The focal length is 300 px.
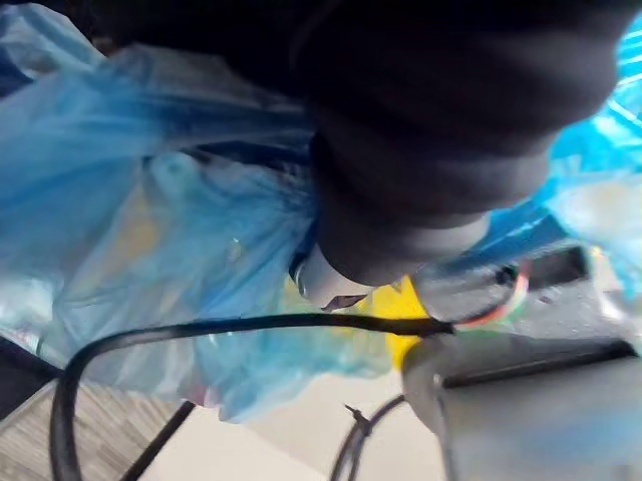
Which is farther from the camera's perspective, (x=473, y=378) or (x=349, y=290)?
(x=473, y=378)

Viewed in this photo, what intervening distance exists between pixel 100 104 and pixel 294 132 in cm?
7.0

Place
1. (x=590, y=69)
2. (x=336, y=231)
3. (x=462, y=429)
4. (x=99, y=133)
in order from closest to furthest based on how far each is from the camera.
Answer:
(x=590, y=69), (x=336, y=231), (x=99, y=133), (x=462, y=429)

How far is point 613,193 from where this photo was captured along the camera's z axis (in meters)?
0.140

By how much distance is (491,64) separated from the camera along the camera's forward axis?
39 millimetres

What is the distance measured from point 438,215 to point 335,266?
0.035 meters

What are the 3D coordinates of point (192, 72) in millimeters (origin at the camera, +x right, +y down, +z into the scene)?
(-47, -61, 104)

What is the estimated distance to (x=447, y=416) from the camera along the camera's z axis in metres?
0.151

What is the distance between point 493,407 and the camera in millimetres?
145

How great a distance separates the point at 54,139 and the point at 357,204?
12.1cm

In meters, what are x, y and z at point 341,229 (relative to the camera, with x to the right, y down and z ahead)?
(0.003, -0.005, 0.078)

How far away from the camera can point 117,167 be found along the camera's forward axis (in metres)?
0.120

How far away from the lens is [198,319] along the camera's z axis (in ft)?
0.418

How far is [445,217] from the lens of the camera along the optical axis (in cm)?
6.5

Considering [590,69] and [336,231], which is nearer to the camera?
[590,69]

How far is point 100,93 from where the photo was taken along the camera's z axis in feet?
0.353

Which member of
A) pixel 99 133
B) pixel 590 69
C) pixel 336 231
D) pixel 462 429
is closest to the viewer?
pixel 590 69

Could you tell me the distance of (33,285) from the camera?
4.90 inches

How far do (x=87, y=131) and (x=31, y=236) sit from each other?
0.050 m

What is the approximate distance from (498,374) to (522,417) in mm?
21

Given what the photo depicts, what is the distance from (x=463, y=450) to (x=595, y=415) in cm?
5.7

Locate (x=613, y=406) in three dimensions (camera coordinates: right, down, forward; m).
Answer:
(0.122, 0.067, 0.128)

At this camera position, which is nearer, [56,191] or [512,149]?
[512,149]
